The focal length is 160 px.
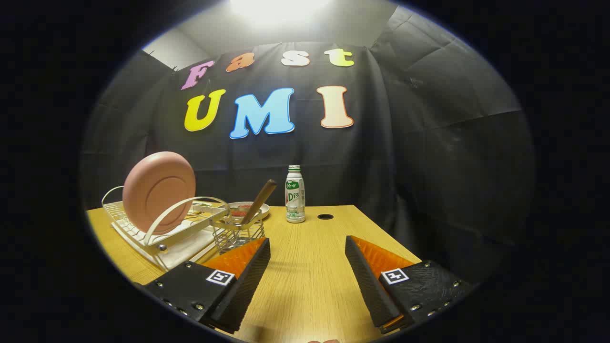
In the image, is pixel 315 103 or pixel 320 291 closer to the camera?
pixel 320 291

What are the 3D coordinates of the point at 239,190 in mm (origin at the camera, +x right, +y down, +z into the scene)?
(-347, 74, 718)

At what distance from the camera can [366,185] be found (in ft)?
2.334

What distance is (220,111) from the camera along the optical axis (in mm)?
737

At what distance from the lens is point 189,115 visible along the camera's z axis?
72.6 cm

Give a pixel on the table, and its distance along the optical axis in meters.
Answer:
(310, 286), 0.148 meters

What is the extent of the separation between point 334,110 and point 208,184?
801 mm

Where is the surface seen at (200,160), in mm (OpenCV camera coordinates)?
(-620, -111, 724)

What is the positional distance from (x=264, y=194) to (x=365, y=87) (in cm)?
84.6

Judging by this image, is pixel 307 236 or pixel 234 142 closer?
pixel 307 236

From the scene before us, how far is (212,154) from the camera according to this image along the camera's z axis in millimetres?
730

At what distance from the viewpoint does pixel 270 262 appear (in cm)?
20.9

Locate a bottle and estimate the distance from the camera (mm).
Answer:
[295,195], 447 mm

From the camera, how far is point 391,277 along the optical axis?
6.1 cm

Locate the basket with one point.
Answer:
[237, 233]

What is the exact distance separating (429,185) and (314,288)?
1.939 ft

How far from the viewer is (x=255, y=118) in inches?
28.84

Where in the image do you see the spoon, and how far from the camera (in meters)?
[259, 200], 0.238 meters

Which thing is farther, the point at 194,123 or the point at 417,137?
the point at 194,123

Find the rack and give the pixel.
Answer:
(157,228)

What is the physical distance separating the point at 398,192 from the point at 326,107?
23.36 inches

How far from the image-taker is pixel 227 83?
2.434ft

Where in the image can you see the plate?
(158, 192)
